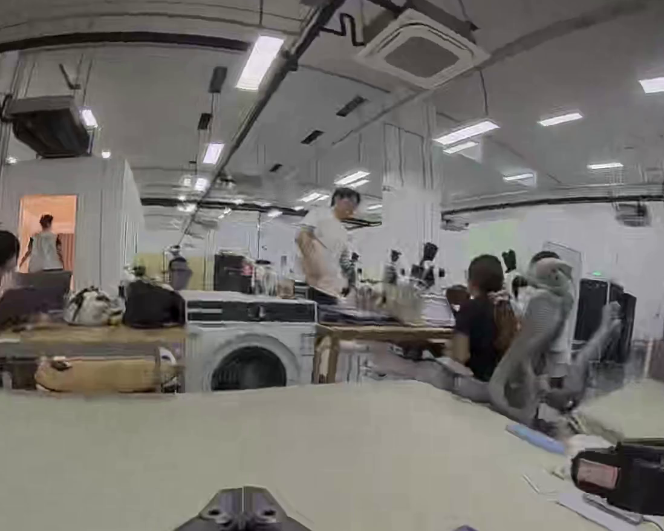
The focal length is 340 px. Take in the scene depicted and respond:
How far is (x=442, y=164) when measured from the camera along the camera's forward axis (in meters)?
7.455

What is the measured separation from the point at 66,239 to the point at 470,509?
6393mm

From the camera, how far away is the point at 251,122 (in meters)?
5.602

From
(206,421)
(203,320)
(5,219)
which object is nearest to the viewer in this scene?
(206,421)

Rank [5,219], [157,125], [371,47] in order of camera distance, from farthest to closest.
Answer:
1. [157,125]
2. [5,219]
3. [371,47]

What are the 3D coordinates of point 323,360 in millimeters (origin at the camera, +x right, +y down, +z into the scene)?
(-31, 443, 1595)

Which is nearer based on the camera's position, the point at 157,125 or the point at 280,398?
the point at 280,398

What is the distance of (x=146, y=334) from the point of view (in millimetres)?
1055

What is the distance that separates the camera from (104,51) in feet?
15.452

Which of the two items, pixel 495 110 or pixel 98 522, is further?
pixel 495 110

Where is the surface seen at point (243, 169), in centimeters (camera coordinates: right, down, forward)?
(-219.1, -257.7, 874.0)

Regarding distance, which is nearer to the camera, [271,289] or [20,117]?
[271,289]

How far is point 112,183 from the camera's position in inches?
203.75

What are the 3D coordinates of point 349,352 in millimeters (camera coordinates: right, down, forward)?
(146, 644, 2545)

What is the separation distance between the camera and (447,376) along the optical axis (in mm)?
1491

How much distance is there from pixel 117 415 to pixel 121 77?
744.2 centimetres

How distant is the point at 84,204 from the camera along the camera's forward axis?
485.8 centimetres

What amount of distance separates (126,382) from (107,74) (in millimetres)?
6956

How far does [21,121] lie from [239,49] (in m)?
3.249

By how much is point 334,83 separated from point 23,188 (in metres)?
6.382

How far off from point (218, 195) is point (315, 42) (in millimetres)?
4413

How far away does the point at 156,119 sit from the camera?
733.7 cm

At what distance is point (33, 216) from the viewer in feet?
14.332
